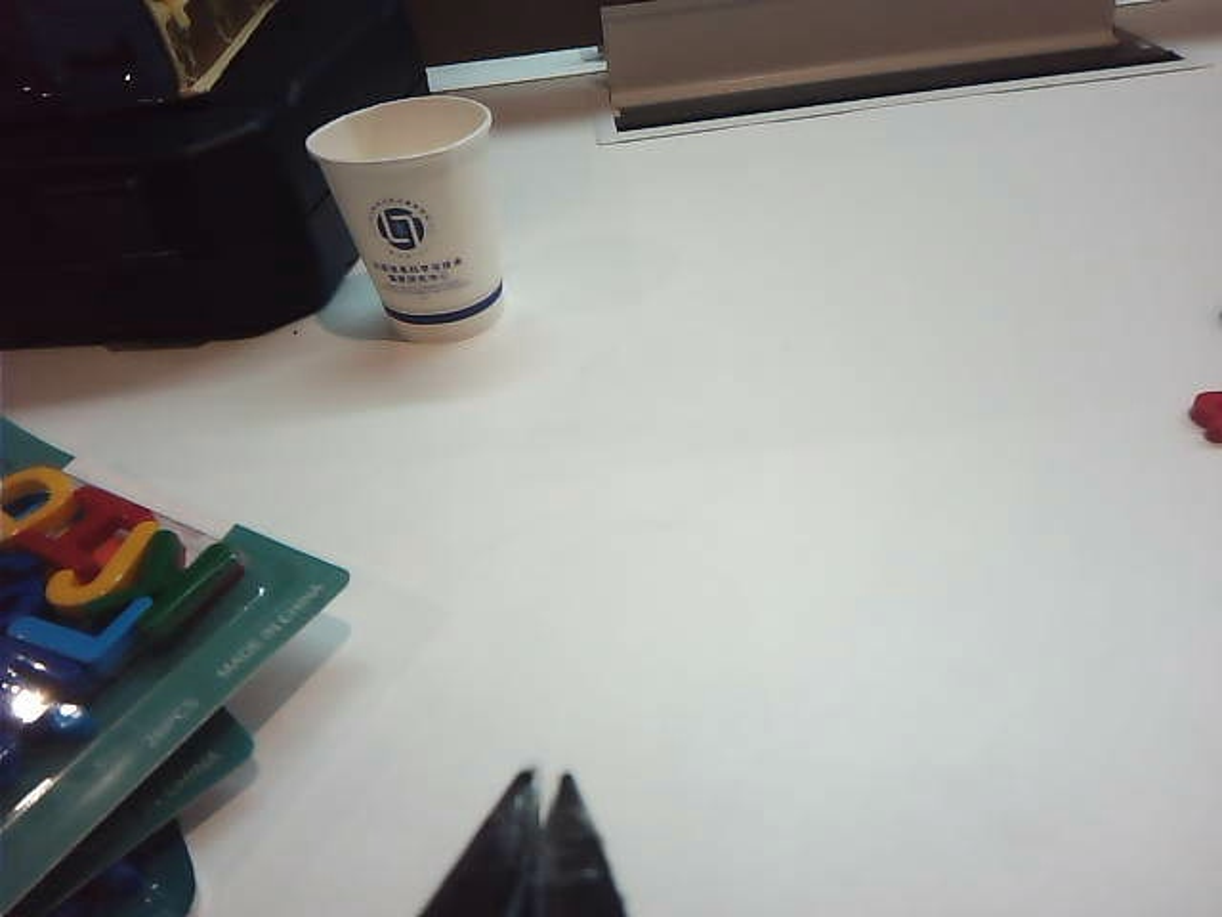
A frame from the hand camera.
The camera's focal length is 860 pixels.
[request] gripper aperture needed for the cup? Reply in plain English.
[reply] The real-world width of the cup is close to 6.0 cm.
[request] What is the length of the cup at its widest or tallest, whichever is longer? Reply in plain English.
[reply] Measured along its longest side, the cup is about 10.1 cm.
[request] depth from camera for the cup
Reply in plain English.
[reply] Judging by eye, the cup is 32.7 cm from the camera.
